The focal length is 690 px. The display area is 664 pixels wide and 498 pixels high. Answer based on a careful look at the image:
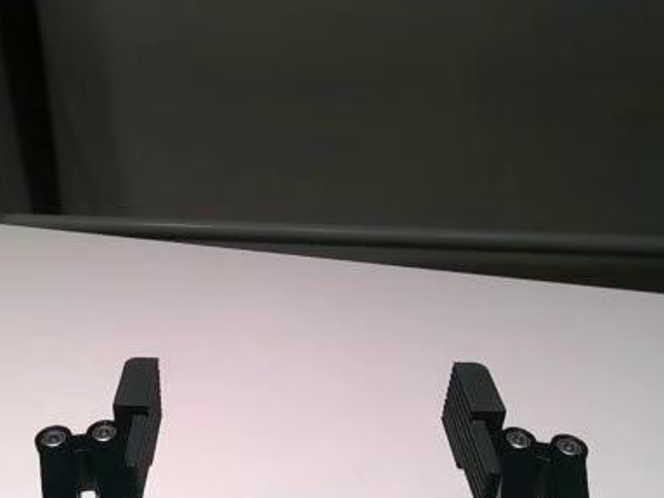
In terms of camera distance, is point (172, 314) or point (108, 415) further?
point (172, 314)

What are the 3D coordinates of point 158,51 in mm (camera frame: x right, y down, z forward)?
(-222, -251, 868)

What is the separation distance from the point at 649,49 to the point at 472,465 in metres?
0.852

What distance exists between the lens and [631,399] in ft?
1.144

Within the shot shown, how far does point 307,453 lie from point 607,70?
747mm

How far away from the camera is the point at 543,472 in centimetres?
14.3

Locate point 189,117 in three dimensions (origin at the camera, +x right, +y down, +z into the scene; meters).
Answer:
(-0.190, -0.174, 0.906)

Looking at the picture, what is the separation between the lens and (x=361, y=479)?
0.288m

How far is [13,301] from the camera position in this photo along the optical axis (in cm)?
39.9

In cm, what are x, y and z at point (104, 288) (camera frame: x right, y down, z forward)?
(-14.3, 2.5, 41.7)

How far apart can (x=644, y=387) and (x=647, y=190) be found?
670 mm

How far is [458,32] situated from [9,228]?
0.595 metres

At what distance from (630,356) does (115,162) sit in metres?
0.743

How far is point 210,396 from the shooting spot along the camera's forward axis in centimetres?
33.0

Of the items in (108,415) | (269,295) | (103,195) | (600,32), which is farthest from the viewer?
(103,195)

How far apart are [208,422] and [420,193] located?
68.7cm

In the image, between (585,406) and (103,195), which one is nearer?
(585,406)

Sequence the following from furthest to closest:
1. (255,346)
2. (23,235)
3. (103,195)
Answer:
1. (103,195)
2. (23,235)
3. (255,346)

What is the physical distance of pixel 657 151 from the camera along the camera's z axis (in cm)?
93.5

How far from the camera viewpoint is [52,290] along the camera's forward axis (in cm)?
41.2

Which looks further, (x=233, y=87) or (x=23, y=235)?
(x=233, y=87)

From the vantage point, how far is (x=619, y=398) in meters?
0.350

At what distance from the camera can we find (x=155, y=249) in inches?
18.46
